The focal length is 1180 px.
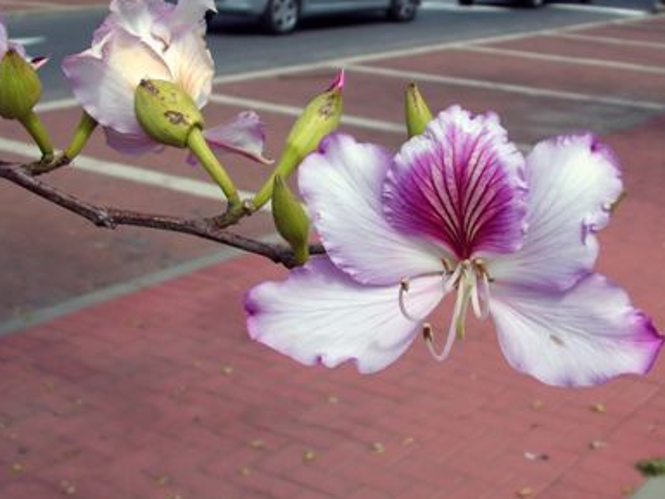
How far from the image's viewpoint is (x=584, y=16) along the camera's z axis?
21321 millimetres

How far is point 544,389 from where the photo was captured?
5.10 metres

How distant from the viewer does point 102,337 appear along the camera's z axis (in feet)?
18.4

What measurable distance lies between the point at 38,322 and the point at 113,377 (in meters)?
0.80

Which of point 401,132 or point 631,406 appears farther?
point 401,132

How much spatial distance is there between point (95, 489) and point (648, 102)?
9.24 meters

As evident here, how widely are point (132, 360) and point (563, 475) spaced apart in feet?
6.73

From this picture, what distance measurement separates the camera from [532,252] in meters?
0.94

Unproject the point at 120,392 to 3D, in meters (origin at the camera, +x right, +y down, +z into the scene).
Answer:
(-0.89, 0.60, 5.00)

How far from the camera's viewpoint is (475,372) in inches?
205

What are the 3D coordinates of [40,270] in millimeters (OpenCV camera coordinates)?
(-1612, 113, 6627)

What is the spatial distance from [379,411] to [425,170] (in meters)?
3.96

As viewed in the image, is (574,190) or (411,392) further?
(411,392)

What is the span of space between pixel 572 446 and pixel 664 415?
0.50 meters

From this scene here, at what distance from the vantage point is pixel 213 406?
192 inches

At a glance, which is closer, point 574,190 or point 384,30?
point 574,190

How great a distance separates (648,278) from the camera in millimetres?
6420

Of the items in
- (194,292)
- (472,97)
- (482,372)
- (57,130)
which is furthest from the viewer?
(472,97)

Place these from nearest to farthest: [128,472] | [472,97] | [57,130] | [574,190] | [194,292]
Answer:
[574,190] < [128,472] < [194,292] < [57,130] < [472,97]

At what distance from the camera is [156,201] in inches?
315

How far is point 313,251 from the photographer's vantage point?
1.05 m

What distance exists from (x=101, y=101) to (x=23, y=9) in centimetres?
1962

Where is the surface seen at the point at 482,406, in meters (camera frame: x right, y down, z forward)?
(0.62, 0.65, 4.88)
